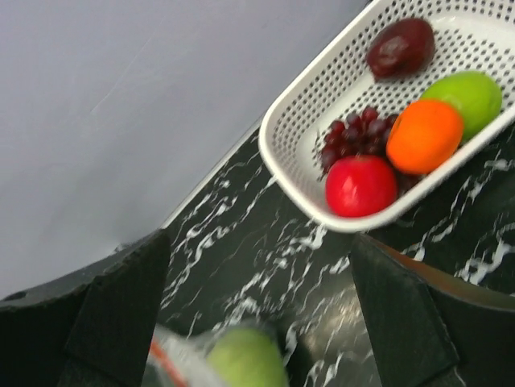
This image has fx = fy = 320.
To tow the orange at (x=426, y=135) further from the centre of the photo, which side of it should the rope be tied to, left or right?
Right.

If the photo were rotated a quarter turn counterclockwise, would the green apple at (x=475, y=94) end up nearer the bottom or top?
Top.

